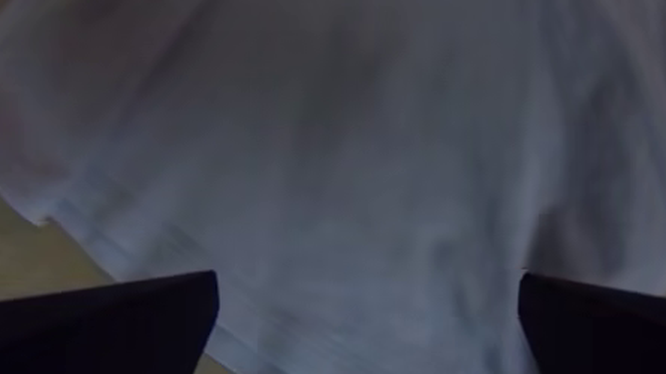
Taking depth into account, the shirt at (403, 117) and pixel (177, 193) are 94 mm apart.
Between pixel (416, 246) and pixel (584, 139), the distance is 84 mm.
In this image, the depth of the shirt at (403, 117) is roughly 203 mm.
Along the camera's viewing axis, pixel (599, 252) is 184 mm out.
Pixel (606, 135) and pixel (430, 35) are 88 mm apart.
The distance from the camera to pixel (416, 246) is 189 mm.
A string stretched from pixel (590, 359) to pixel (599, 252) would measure 123 mm.
